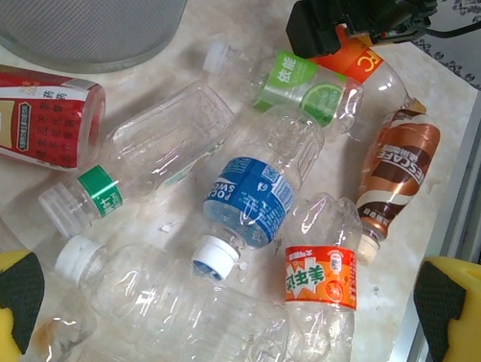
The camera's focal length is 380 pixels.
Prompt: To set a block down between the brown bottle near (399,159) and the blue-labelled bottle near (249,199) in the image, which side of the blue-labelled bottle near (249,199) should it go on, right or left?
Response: Right.

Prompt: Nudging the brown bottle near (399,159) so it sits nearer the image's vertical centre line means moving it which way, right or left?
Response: Left.

